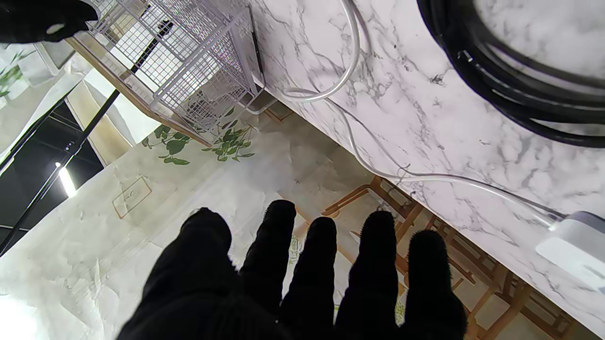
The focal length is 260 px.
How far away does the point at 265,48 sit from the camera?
39.1 centimetres

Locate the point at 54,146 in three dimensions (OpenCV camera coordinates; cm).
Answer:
(-282.7, -39.8, 297.3)

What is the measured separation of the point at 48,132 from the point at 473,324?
4.162m

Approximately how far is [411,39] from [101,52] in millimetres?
432

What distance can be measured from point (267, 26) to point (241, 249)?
537 millimetres

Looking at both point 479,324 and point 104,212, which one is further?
point 104,212

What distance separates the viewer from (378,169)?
45.4 centimetres

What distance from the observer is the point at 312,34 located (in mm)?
265

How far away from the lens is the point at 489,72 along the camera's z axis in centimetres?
13.7

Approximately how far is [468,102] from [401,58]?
5.9 cm

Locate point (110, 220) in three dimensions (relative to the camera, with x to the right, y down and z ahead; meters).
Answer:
(-0.600, 0.129, 0.825)

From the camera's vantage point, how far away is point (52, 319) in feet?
2.357

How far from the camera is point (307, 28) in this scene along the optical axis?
26.3 centimetres

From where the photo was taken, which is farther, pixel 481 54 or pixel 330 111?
pixel 330 111

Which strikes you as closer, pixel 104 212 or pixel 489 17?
pixel 489 17

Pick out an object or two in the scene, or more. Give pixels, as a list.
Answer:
- black cable [519,85]

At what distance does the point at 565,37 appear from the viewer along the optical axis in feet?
0.365

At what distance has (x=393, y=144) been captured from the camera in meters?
0.331
